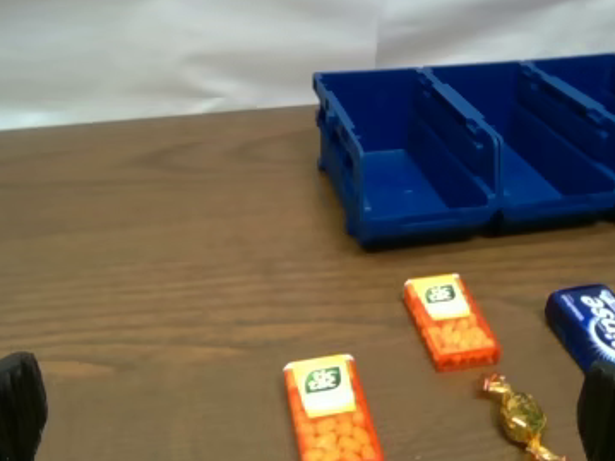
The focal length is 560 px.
> Say right or left: which way should the gold candy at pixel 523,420 move to be centred horizontally in this photo?
Left.
> To move toward the gold candy, should the gripper go up or down in the image?
Down.
> Would the fingertips overshoot the orange box at pixel 333,420 if the gripper advanced 50 mm? True or false?
False.
> To bring the orange box at pixel 333,420 to the gold candy, is the motion to the right or to the left in the image?
Right.
